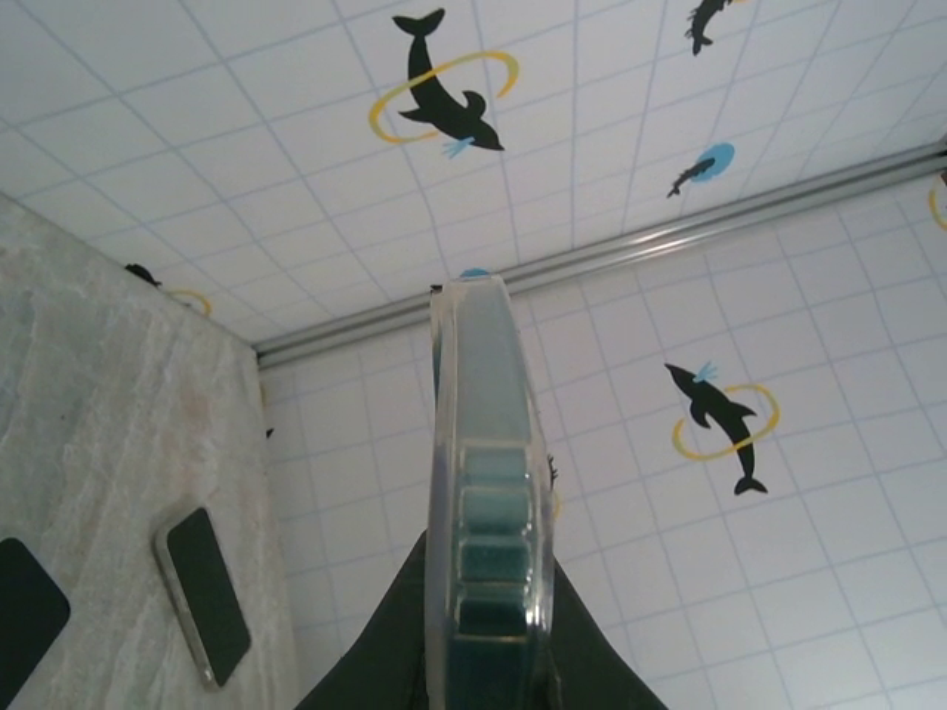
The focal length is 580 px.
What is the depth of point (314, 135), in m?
0.474
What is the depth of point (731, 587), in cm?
66.8
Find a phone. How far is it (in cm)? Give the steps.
Pixel: (188, 553)
Opposite edges: (178, 523), (230, 675)
Span in pixels = √((230 - 178)² + (675 - 523)²) = 161 px
Real span ≈ 14.4 cm
Depth = focal length × real span / span in pixels = 580 × 14.4 / 161 = 51.9 cm
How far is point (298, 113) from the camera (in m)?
0.448
